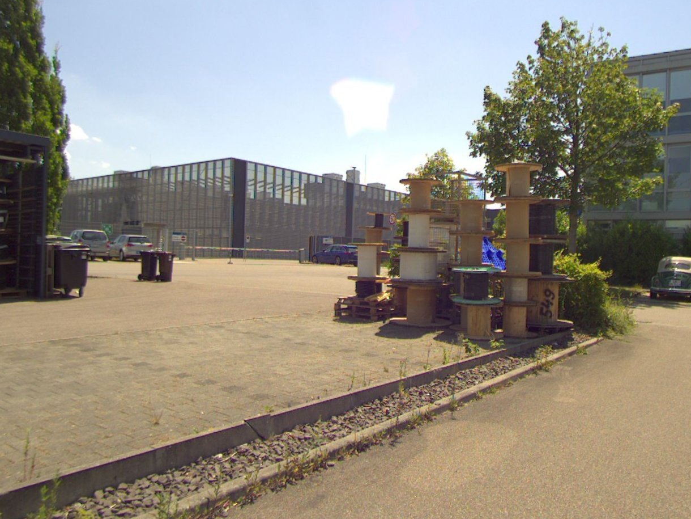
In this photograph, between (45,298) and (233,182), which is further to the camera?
(233,182)

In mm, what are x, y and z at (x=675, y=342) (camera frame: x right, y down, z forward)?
(5612, 1359, 9355)

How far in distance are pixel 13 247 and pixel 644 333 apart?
14.1m

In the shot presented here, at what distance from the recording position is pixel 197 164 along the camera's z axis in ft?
179

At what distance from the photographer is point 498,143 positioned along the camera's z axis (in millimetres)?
21688

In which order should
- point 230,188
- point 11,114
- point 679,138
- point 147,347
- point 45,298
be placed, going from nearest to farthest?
point 147,347 → point 45,298 → point 11,114 → point 679,138 → point 230,188

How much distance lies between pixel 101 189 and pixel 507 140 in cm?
5534

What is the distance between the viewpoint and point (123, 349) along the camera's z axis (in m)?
6.98

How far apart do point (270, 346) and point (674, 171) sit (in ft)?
88.0

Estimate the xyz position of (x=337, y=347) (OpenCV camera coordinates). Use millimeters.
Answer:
(-104, 1130, 7484)

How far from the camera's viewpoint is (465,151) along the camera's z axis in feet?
77.0

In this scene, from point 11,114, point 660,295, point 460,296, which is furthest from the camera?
point 660,295

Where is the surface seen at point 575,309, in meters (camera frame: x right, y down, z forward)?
(4.57, 0.95, 11.01)

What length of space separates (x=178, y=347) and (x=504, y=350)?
4.47m

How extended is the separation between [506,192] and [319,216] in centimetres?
5334

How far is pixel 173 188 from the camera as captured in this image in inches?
2262

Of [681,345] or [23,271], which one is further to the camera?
[23,271]

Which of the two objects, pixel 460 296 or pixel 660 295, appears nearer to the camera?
pixel 460 296

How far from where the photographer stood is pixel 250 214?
2139 inches

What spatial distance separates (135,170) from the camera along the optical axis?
61.7m

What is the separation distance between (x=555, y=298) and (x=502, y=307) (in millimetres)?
2541

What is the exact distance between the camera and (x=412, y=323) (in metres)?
9.99

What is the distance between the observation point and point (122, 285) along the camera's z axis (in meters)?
14.8
